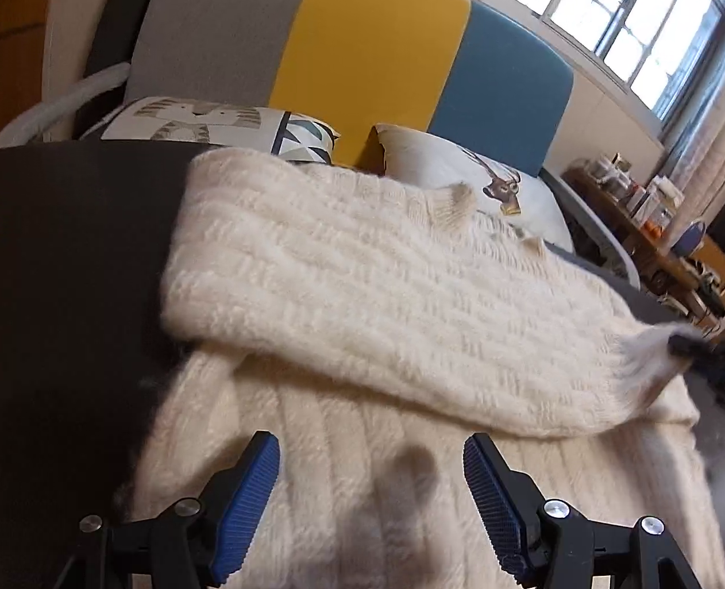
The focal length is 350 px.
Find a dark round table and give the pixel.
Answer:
(26, 295)

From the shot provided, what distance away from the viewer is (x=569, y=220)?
80.6 cm

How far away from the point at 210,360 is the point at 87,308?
101mm

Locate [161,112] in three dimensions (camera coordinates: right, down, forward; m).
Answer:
(-0.356, -0.338, 0.500)

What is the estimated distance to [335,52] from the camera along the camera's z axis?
2.138 ft

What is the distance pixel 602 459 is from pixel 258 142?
58.9 cm

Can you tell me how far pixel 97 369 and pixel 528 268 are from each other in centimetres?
32.1

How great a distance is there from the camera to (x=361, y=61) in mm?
671

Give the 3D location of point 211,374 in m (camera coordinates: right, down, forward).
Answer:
(-0.055, 0.028, 0.119)

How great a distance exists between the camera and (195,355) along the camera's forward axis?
0.121 meters

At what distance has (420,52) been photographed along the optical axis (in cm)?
67.2

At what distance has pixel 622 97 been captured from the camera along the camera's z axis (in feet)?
3.256

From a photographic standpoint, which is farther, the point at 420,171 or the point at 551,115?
the point at 551,115

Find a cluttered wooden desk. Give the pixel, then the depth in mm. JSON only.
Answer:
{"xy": [667, 259], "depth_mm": 853}

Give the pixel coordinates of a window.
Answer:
(617, 2)

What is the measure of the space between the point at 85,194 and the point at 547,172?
1031mm

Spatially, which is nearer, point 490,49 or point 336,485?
point 336,485

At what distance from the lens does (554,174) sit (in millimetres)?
876

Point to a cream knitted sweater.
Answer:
(370, 307)

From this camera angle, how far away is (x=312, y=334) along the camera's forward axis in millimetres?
138

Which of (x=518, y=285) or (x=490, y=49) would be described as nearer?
(x=518, y=285)
